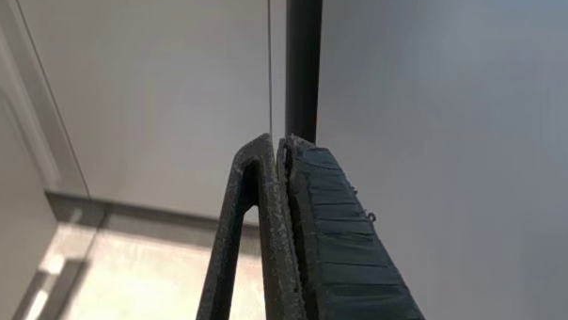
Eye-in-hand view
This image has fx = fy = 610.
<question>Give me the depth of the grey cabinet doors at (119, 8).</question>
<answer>About 26.4 inches.</answer>
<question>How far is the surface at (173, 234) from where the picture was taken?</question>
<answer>About 38.8 inches from the camera.</answer>
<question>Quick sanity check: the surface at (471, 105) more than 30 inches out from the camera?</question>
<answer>nope</answer>
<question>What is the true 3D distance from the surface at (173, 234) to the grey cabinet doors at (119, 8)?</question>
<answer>roughly 16.9 inches</answer>
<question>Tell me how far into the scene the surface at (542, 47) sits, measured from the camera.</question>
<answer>Roughly 20.8 inches.</answer>
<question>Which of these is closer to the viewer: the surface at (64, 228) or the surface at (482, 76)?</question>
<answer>It's the surface at (482, 76).</answer>
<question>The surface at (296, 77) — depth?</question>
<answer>Its depth is about 28.5 inches.</answer>
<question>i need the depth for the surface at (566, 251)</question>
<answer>Depth: 27.8 inches.</answer>
